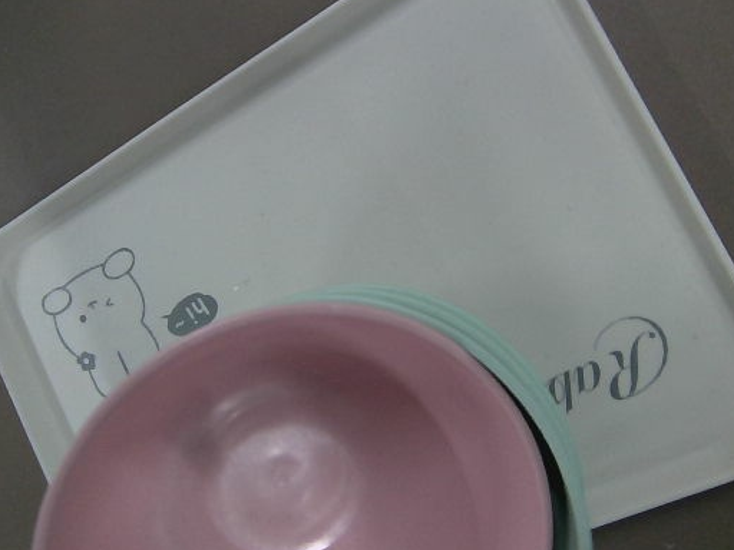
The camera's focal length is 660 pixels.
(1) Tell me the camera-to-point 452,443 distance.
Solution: approximately 19.6 cm
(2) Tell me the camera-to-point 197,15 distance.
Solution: approximately 28.8 cm
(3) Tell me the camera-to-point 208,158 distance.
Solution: approximately 29.1 cm
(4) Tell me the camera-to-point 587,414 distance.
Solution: approximately 25.4 cm
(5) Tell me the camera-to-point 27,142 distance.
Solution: approximately 31.8 cm
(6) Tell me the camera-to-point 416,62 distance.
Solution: approximately 26.2 cm
